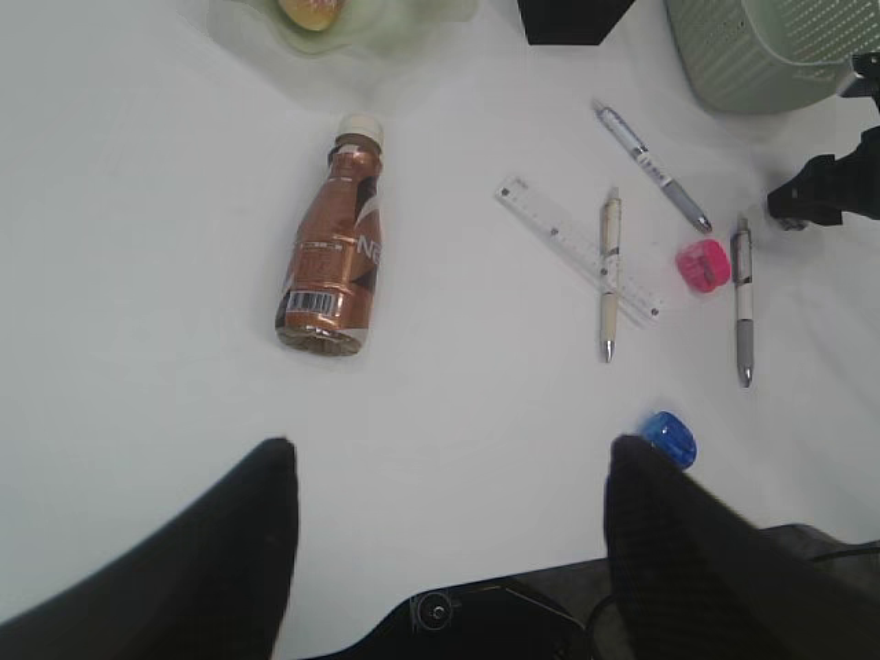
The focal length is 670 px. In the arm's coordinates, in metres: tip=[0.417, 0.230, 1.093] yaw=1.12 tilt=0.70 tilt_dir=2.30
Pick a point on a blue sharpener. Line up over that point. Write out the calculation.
Blue sharpener: pixel (670, 442)
Where the gripper would land: (282, 494)
Offset right in the image ≈ 0.270 m
Offset up in the image ≈ 0.039 m
Image right, in the arm's axes = (cos(yaw), sin(yaw)) = (cos(1.12), sin(1.12)) = (0.436, 0.900)
Image up, in the arm's axes = (-sin(yaw), cos(yaw)) = (-0.900, 0.436)
Move = offset right × image right + offset up × image up = 0.270 × (0.436, 0.900) + 0.039 × (-0.900, 0.436) = (0.083, 0.260) m
Goal = tip + move = (0.417, 0.230) + (0.083, 0.260) = (0.500, 0.490) m
Distance to move = √(0.083² + 0.260²) = 0.273 m
Lined up already (within 0.02 m)? 0.273 ≥ 0.02, so no
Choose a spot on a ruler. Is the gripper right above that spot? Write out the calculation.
Ruler: pixel (572, 249)
Where the gripper would land: (282, 494)
Offset right in the image ≈ 0.208 m
Offset up in the image ≈ 0.186 m
Image right, in the arm's axes = (cos(yaw), sin(yaw)) = (cos(1.12), sin(1.12)) = (0.436, 0.900)
Image up, in the arm's axes = (-sin(yaw), cos(yaw)) = (-0.900, 0.436)
Move = offset right × image right + offset up × image up = 0.208 × (0.436, 0.900) + 0.186 × (-0.900, 0.436) = (-0.077, 0.268) m
Goal = tip + move = (0.417, 0.230) + (-0.077, 0.268) = (0.340, 0.498) m
Distance to move = √((-0.077)² + 0.268²) = 0.279 m
Lined up (within 0.02 m)? 0.279 ≥ 0.02, so no
